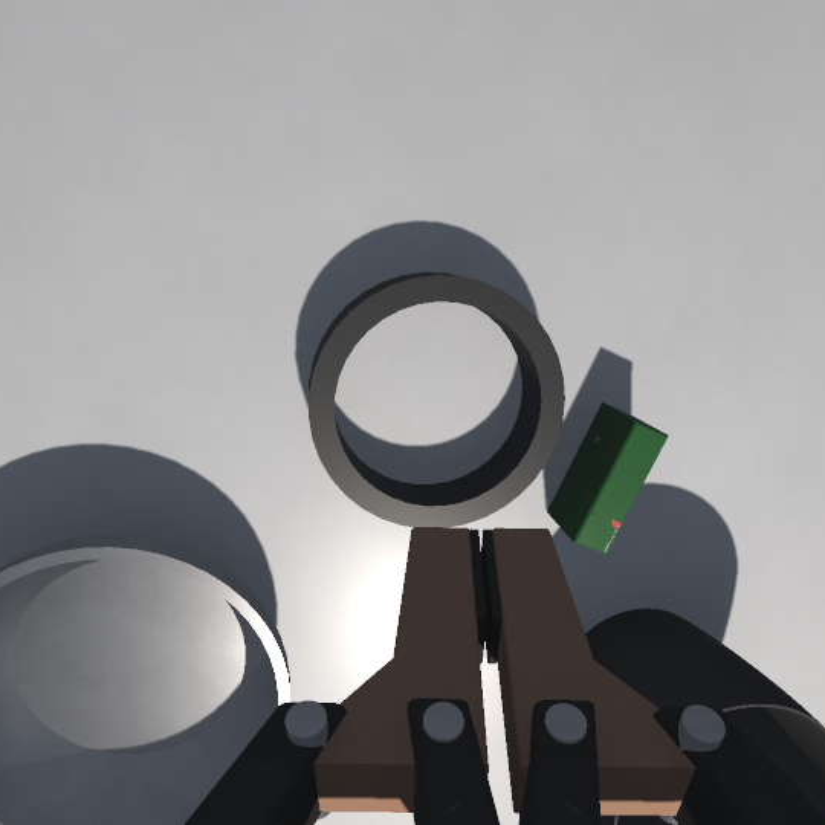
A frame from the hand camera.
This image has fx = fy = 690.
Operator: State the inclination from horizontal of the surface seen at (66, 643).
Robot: about 0°
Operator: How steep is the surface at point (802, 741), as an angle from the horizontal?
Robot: about 87°
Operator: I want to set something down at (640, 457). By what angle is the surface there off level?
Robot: about 0°
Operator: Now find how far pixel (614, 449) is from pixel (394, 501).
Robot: about 8.5 cm
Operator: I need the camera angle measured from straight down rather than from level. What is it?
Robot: about 16°
